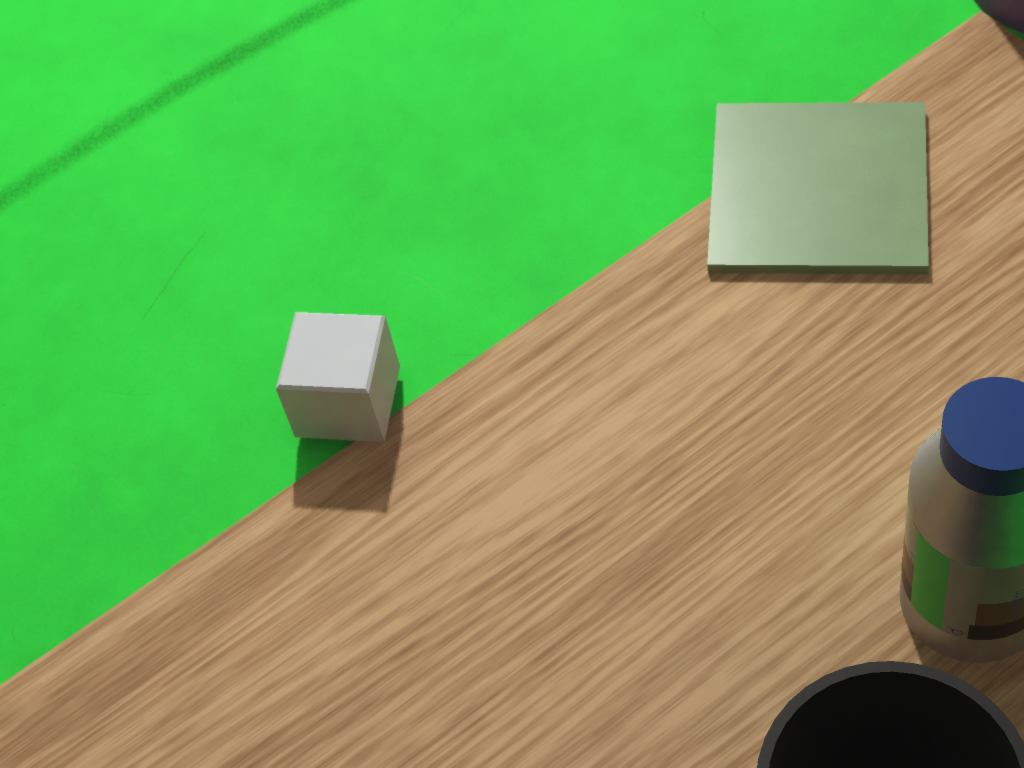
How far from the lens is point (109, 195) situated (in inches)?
29.20

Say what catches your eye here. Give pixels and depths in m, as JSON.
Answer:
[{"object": "block", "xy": [339, 376], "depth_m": 0.637}]

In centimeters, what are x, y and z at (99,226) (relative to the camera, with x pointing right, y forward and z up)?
(-15.6, 73.3, 6.0)

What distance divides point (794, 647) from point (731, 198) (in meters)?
0.18

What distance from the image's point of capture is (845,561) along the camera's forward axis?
2.003 feet

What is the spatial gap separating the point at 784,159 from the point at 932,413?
4.63 inches

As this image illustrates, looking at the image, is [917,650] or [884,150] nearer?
[917,650]

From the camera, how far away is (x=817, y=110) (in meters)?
0.71

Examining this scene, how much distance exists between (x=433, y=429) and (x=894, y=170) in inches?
7.48

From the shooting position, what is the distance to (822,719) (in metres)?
0.51

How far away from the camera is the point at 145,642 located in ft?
2.05

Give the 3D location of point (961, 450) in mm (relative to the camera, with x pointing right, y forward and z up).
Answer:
(119, 515, -18)

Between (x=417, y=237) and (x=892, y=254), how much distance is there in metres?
0.17

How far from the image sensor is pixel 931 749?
52.4cm

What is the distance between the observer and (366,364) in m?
0.64

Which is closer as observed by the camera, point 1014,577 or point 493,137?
point 1014,577

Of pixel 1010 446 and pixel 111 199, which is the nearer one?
pixel 1010 446

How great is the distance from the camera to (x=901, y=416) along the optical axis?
2.094ft
